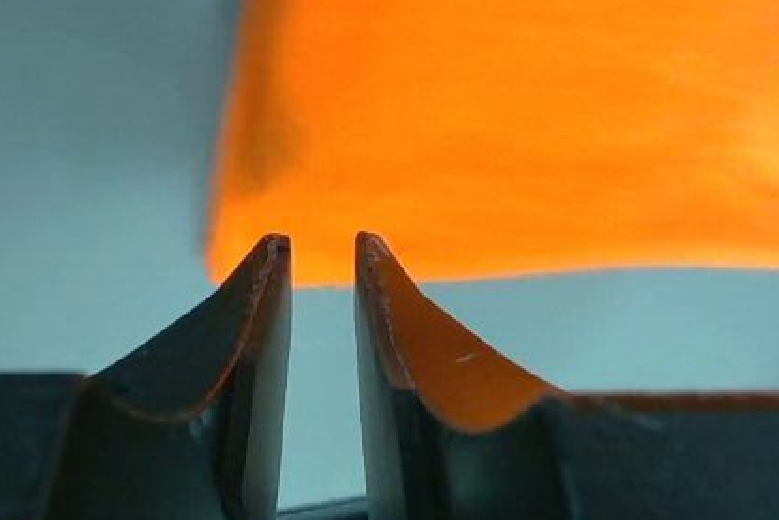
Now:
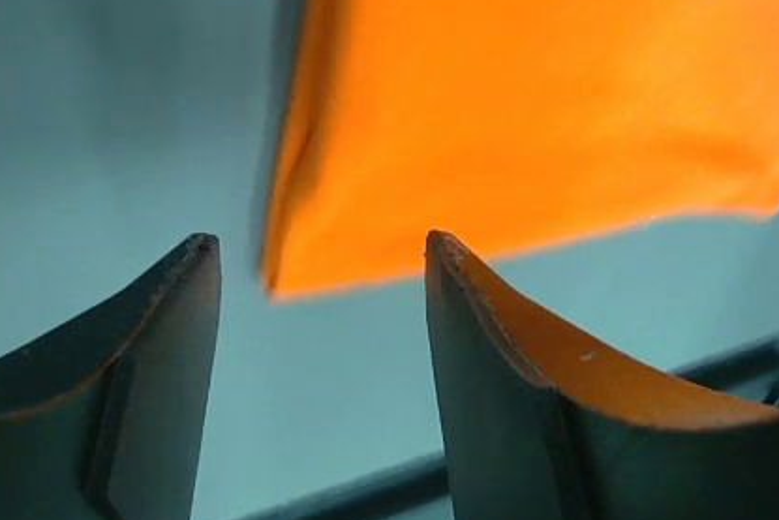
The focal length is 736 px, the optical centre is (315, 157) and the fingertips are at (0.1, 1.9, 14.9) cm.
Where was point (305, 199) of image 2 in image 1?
[246, 180]
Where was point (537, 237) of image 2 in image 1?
[541, 259]
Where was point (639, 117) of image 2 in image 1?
[679, 126]
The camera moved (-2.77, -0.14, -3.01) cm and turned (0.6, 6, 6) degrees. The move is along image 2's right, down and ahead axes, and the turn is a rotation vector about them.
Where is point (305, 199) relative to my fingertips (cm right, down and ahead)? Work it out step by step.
In image 1: (246, 180)
Lens distortion: small
With the camera's turn undone = (246, 180) rotated by (-0.6, -6, -6) degrees = (171, 199)
Parallax in x = 171 - 305 = -134 px
Pixels from centre = 171 - 315 = -144 px
Depth = (focal length * move right - pixels from centre * move ahead) / parallax = (736 * (-2.77) - (-144) * (-3.01)) / (-134) = (-2038.72 - 433.44) / (-134) = -2472.16 / (-134) = 18.4 cm
Right of the camera = (x - centre x) * depth / focal length = (305 - 315) * 18.4 / 736 = -0.2 cm
Down from the camera = (y - centre y) * depth / focal length = (199 - 157) * 18.4 / 736 = 1.1 cm
Offset = (right, down, depth) - fingertips = (-0.2, 1.1, 18.4) - (0.1, 1.9, 14.9) = (-0.3, -0.8, 3.5) cm
Between the fingers? no
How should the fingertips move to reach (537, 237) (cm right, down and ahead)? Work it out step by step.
In image 1: (541, 259)
Lens distortion: small
With the camera's turn undone = (541, 259) rotated by (-0.6, -6, -6) degrees = (469, 244)
Parallax in x = 469 - 537 = -68 px
Pixels from centre = 469 - 315 = 154 px
Depth = (focal length * move right - pixels from centre * move ahead) / parallax = (736 * (-2.77) - 154 * (-3.01)) / (-68) = (-2038.72 - (-463.54)) / (-68) = -1575.18 / (-68) = 23.2 cm
Right of the camera = (x - centre x) * depth / focal length = (537 - 315) * 23.2 / 736 = 7.0 cm
Down from the camera = (y - centre y) * depth / focal length = (237 - 157) * 23.2 / 736 = 2.5 cm
Offset = (right, down, depth) - fingertips = (7.0, 2.5, 23.2) - (0.1, 1.9, 14.9) = (6.9, 0.6, 8.3) cm
Between the fingers? no
